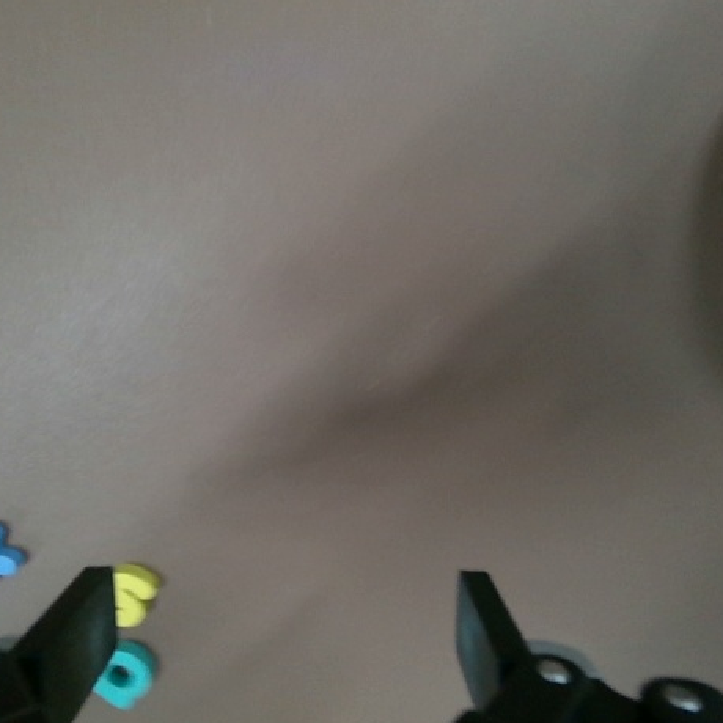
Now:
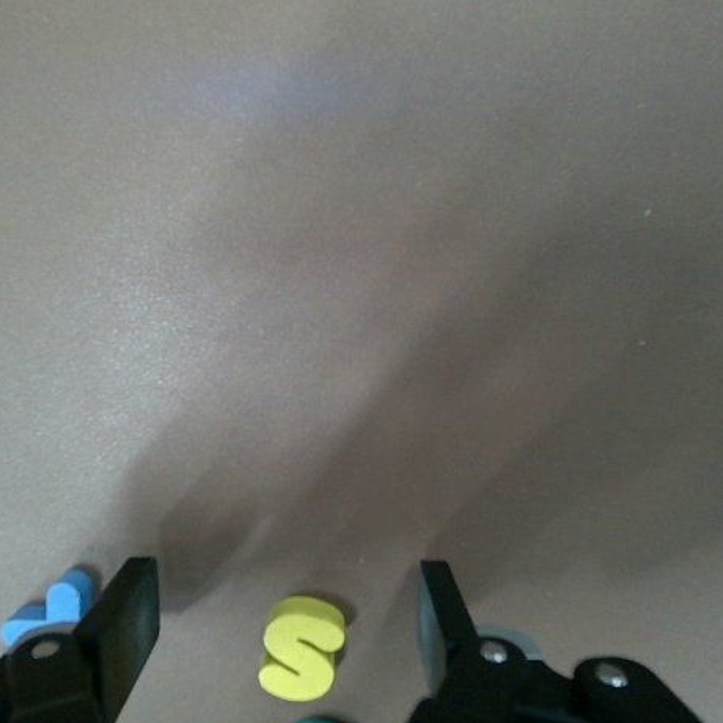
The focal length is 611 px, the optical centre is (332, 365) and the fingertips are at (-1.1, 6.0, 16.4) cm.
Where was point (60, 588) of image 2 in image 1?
out of view
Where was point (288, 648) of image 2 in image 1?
[118, 594]
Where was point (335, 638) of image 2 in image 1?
[149, 592]
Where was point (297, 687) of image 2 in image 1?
[121, 618]
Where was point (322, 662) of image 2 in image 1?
[137, 605]
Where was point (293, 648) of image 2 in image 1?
[120, 594]
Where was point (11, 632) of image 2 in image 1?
out of view
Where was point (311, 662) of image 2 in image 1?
[130, 604]
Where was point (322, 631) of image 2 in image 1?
[141, 586]
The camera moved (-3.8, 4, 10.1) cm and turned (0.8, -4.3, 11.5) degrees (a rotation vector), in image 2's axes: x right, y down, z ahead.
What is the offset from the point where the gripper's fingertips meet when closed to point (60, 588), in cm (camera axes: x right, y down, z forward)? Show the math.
In image 1: out of view, so can't triangulate
Depth by eye ≈ 15.1 cm
Right of the camera = (x - centre x) · depth / focal length = (60 - 332) · 15.1 / 611 = -6.7 cm
Down from the camera = (y - centre y) · depth / focal length = (588 - 365) · 15.1 / 611 = 5.5 cm
Offset = (right, down, depth) - fingertips = (-6.7, 5.5, 15.1) - (-1.1, 6.0, 16.4) = (-5.6, -0.5, -1.3) cm
Between the fingers? no
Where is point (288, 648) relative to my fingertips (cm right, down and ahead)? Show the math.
In image 1: (118, 594)
Lens distortion: small
Without the rotation = (118, 594) rotated by (-0.8, 4.3, -11.5) degrees = (216, 632)
Disparity in x = 216 - 288 = -72 px
Pixels from centre = 216 - 332 = -116 px
Depth = (focal length · move right - pixels from centre · move ahead) / disparity = (611 · (-3.8) - (-116) · 10.1) / (-72) = (-2321.8 - (-1171.6)) / (-72) = -1150.2 / (-72) = 16.0 cm
Right of the camera = (x - centre x) · depth / focal length = (288 - 332) · 16.0 / 611 = -1.2 cm
Down from the camera = (y - centre y) · depth / focal length = (648 - 365) · 16.0 / 611 = 7.4 cm
Offset = (right, down, depth) - fingertips = (-1.2, 7.4, 16.0) - (-1.1, 6.0, 16.4) = (-0.1, 1.4, -0.4) cm
Between the fingers? maybe
